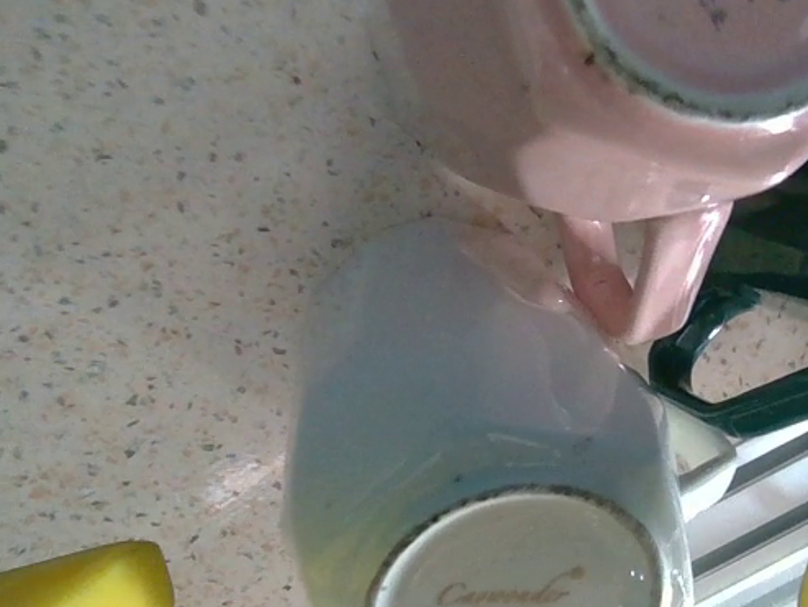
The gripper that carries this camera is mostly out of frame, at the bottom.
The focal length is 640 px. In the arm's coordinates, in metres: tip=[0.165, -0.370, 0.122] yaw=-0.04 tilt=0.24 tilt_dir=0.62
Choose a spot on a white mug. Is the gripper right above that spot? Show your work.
White mug: at (474, 494)
Going straight down, the gripper lands at: (482, 579)
Error right in the picture ≈ -0.002 m
Error up in the picture ≈ 0.016 m
Picture right, in the arm's axes = (cos(yaw), sin(yaw)) = (cos(-0.04), sin(-0.04)) = (0.999, -0.040)
Picture up, in the arm's axes = (-sin(yaw), cos(yaw)) = (0.040, 0.999)
Move = error right * picture right + error up * picture up = -0.002 * (0.999, -0.040) + 0.016 * (0.040, 0.999) = (-0.001, 0.016) m
New position = tip + move = (0.165, -0.370) + (-0.001, 0.016) = (0.164, -0.354) m
Length of the move = sqrt((-0.001)^2 + 0.016^2) = 0.016 m
Lined up (within 0.02 m)? 0.016 < 0.02, so yes
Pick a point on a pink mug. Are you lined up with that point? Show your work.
Pink mug: at (621, 68)
Going straight down, the gripper lands at: (482, 579)
Error right in the picture ≈ 0.015 m
Error up in the picture ≈ 0.069 m
Picture right, in the arm's axes = (cos(yaw), sin(yaw)) = (cos(-0.04), sin(-0.04)) = (0.999, -0.040)
Picture up, in the arm's axes = (-sin(yaw), cos(yaw)) = (0.040, 0.999)
Move = error right * picture right + error up * picture up = 0.015 * (0.999, -0.040) + 0.069 * (0.040, 0.999) = (0.018, 0.068) m
New position = tip + move = (0.165, -0.370) + (0.018, 0.068) = (0.183, -0.302) m
Length of the move = sqrt(0.018^2 + 0.068^2) = 0.070 m
Lined up (within 0.02 m)? 0.070 >= 0.02, so no
